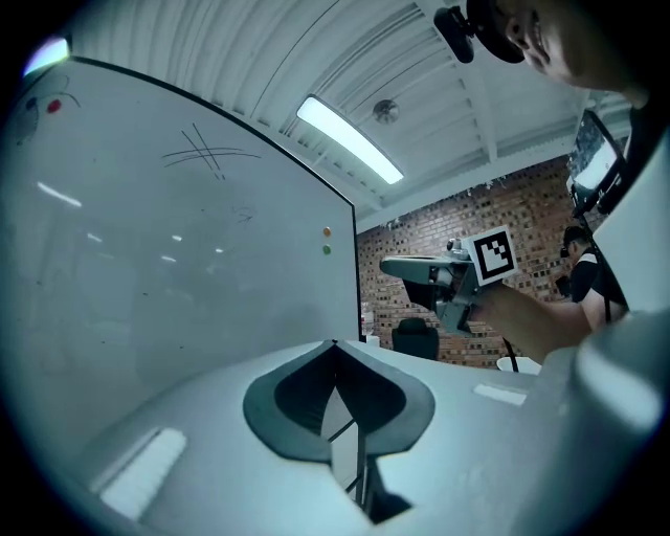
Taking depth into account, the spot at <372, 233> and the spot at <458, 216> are 1.27 m apart.
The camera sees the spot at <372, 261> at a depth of 2.39 m.
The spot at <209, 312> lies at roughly 0.22 m from the camera.
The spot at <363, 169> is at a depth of 1.87 m.
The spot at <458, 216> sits 1.55 m from the camera.
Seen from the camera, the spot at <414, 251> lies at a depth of 1.92 m.
